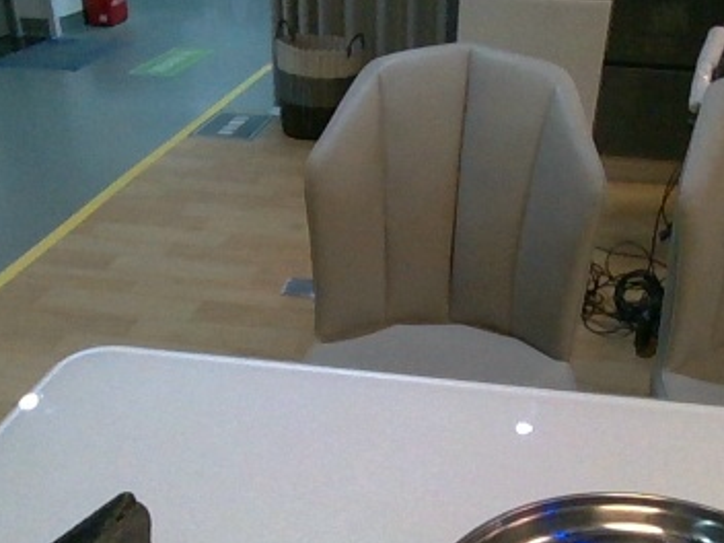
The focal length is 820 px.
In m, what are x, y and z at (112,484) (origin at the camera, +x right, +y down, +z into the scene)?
(-0.199, 0.170, 0.651)

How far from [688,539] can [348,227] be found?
102.4cm

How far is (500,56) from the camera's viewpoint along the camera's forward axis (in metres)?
1.383

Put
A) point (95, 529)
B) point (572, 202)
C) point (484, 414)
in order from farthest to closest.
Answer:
point (572, 202) > point (484, 414) > point (95, 529)

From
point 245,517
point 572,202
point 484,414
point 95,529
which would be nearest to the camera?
point 95,529

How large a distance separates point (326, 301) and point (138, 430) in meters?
0.717

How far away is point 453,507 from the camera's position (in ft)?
2.054

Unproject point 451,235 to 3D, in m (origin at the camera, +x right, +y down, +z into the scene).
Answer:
(0.158, -0.061, 1.446)

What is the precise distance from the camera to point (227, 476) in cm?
66.1

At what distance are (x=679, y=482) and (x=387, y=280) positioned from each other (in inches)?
33.79

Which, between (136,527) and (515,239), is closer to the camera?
(136,527)

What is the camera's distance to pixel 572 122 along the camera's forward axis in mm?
1282

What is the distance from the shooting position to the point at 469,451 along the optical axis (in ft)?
2.253

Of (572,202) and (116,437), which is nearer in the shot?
(116,437)

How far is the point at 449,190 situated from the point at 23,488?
0.928m

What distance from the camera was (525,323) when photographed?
140.5cm

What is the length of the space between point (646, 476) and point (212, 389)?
0.397m

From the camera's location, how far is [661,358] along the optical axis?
1.337 meters

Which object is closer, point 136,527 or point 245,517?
point 136,527

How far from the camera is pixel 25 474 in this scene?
0.664 m

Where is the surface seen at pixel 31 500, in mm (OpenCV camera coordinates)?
(-255, 178, 633)

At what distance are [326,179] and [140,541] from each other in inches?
49.41

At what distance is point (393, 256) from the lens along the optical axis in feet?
4.758
